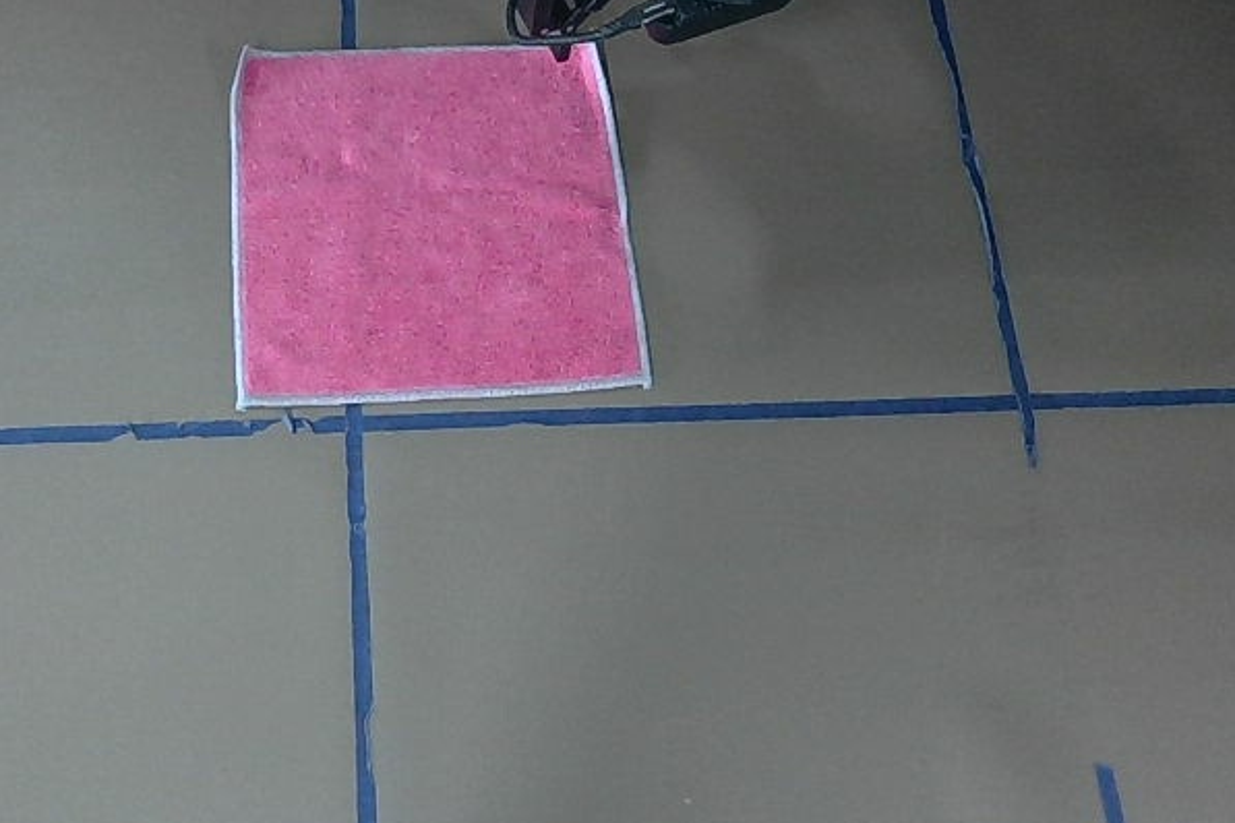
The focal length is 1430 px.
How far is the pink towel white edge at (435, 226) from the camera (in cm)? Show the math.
Physical size: about 24.9 cm
Opposite edges: (234, 226), (636, 226)
Size in pixels = 636 - 234 = 402 px
Depth = focal length * physical size / size in pixels = 1430 * 24.9 / 402 = 88.6 cm
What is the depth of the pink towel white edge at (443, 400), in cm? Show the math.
Physical size: about 24.2 cm
Opposite edges: (238, 408), (648, 391)
Size in pixels = sqrt((648 - 238)^2 + (408 - 391)^2) = 410 px
Depth = focal length * physical size / size in pixels = 1430 * 24.2 / 410 = 84.4 cm
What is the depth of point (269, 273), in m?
0.873
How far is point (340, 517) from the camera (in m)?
0.813
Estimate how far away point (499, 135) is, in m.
0.915
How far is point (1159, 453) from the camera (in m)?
0.850
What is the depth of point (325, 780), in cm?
75.3
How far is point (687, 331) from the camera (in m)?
0.871
